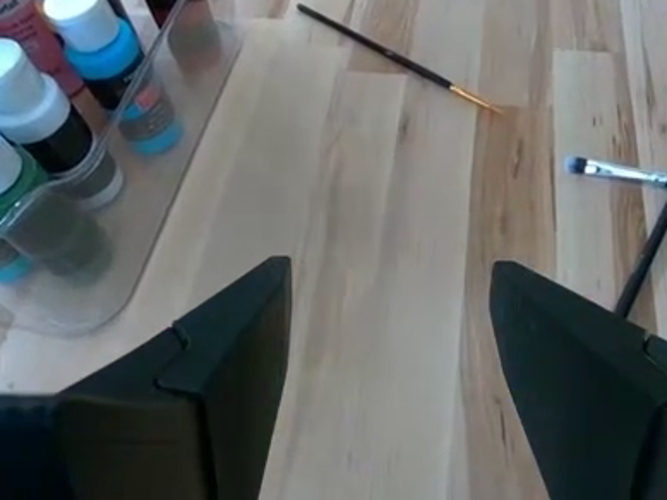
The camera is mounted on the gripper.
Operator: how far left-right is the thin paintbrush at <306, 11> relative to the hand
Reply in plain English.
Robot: 3.9 centimeters left, more or less.
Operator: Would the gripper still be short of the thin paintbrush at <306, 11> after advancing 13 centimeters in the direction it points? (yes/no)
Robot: yes
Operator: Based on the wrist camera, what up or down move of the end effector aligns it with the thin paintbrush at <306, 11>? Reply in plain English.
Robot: That's 4.6 centimeters up, gripper frame.
